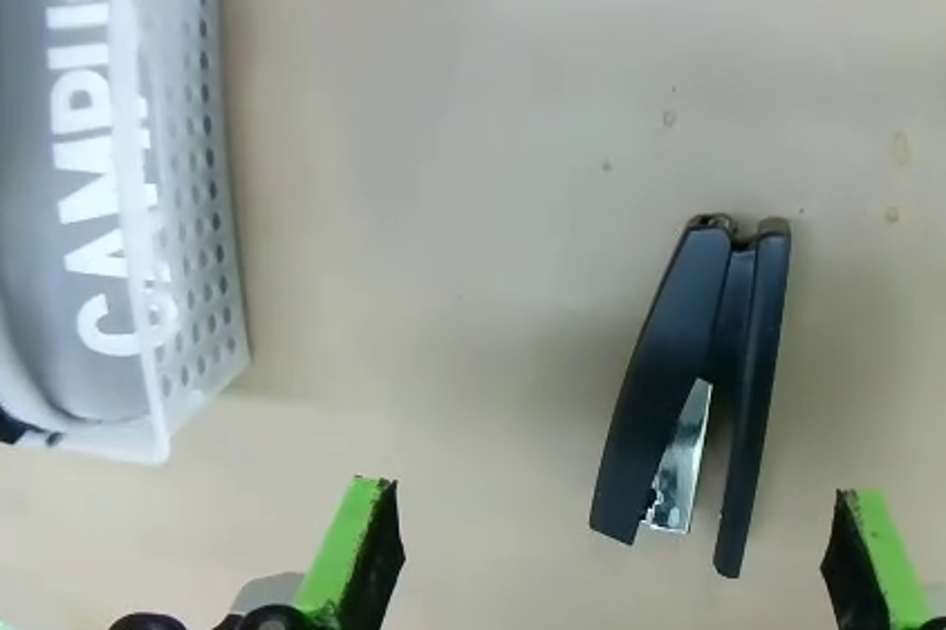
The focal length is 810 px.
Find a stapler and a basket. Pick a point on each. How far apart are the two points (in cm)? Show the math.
Stapler: at (707, 350), depth ≈ 24.3 cm
Basket: at (178, 227), depth ≈ 25.6 cm
Offset in the image plane ≈ 18.1 cm
Depth offset = 25.6 - 24.3 = 1.3 cm
Straight-line distance = sqrt(offset in the image plane^2 + depth offset^2) = sqrt(18.1^2 + 1.3^2) = 18.1 cm
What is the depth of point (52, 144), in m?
0.239
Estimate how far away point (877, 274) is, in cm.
25.9
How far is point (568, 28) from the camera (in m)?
0.261
